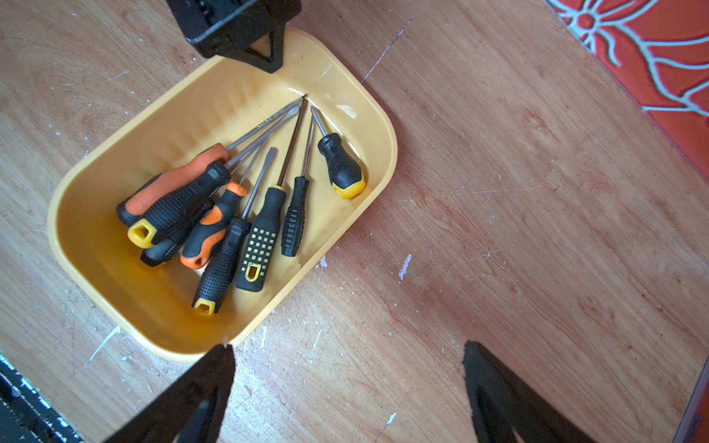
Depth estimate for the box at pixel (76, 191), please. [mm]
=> 184 mm
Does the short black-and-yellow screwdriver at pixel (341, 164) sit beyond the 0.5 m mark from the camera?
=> no
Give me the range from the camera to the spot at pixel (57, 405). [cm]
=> 20.6 cm
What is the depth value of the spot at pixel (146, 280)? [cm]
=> 21.2 cm
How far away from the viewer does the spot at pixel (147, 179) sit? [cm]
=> 22.3 cm
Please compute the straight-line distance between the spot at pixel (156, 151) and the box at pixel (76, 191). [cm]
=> 6.0 cm
